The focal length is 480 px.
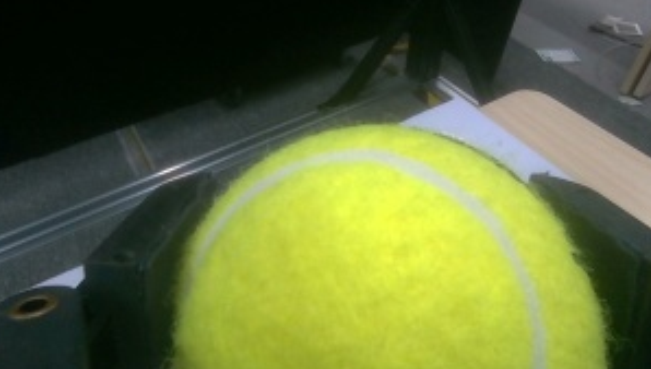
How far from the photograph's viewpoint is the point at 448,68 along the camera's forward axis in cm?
147.8

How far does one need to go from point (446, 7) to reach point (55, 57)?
0.956 meters

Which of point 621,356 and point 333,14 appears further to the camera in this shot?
point 333,14

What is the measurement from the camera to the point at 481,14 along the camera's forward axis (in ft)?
4.032

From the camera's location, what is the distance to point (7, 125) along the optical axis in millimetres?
1000

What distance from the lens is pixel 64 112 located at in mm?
1048

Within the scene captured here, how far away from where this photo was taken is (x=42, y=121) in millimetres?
1035

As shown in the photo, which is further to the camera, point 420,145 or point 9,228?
point 9,228

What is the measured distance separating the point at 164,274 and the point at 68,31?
104.4 cm

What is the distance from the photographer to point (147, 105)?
1.149 m

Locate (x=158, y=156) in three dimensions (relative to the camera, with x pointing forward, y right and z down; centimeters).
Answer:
(127.5, -45.0, -7.7)

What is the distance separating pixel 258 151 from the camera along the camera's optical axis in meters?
1.297

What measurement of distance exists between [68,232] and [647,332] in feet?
4.017

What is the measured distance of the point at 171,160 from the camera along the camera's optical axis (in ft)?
4.146

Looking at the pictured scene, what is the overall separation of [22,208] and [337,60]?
3.302ft

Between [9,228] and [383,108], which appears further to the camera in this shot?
[383,108]

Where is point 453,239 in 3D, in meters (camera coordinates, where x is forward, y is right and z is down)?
(0.052, 0.014, 0.006)
